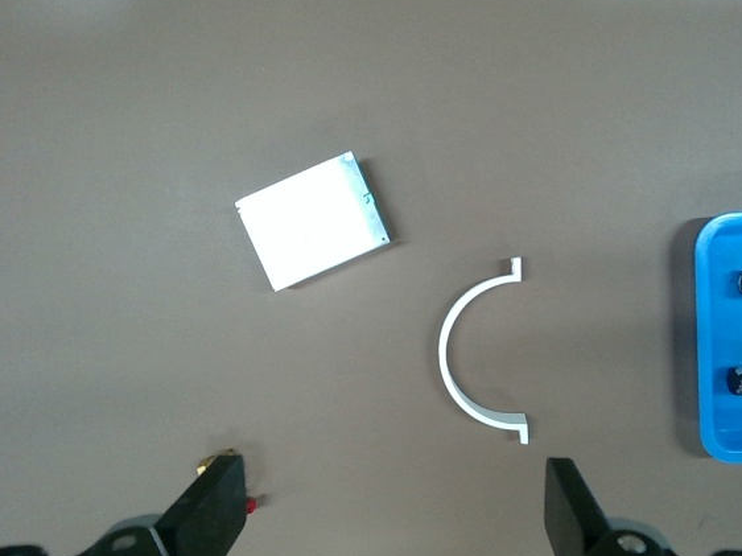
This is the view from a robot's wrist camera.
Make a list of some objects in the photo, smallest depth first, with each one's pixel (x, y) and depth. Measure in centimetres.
- white rectangular box: [324, 217], 51.4 cm
- white curved plastic bracket: [511, 421], 55.0 cm

